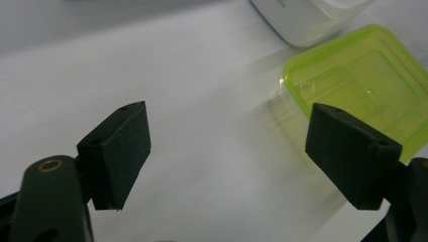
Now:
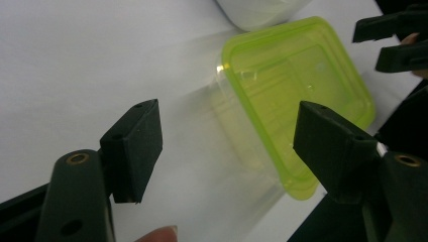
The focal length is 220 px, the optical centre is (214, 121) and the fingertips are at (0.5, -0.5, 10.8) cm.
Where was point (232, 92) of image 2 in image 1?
[293, 102]
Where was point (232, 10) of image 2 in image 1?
[287, 32]
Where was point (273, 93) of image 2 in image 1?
[331, 100]
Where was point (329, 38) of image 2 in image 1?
[388, 42]
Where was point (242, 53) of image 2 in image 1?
[301, 69]
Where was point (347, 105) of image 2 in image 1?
[417, 107]
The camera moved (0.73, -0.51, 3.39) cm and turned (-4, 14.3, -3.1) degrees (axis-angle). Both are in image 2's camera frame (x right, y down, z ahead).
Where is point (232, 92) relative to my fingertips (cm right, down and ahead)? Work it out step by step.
Match in image 1: (293, 102)
Lens distortion: small
Corrected for the turn = (293, 102) rotated by (4, -14.3, 3.1) degrees = (237, 90)
Shift in x = 237 - 232 = 5 px, too small to triangulate
Depth ≈ 13.9 cm
Right of the camera = (x - centre x) * depth / focal length = (232 - 214) * 13.9 / 220 = 1.1 cm
Down from the camera = (y - centre y) * depth / focal length = (92 - 121) * 13.9 / 220 = -1.8 cm
Offset = (right, down, depth) - fingertips = (1.1, -1.8, 13.9) - (0.5, -0.5, 10.8) = (0.6, -1.3, 3.1) cm
If I closed now, would that point be between the fingertips? no
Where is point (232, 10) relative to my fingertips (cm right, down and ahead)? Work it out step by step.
Match in image 1: (287, 32)
Lens distortion: small, but the shift is too small to rely on once the turn is undone
Depth ≈ 20.6 cm
Right of the camera ≈ 1.8 cm
Down from the camera ≈ -10.5 cm
Offset = (right, down, depth) - fingertips = (1.8, -10.5, 20.6) - (0.5, -0.5, 10.8) = (1.3, -10.0, 9.8) cm
If I closed now, would that point be between the fingertips? no
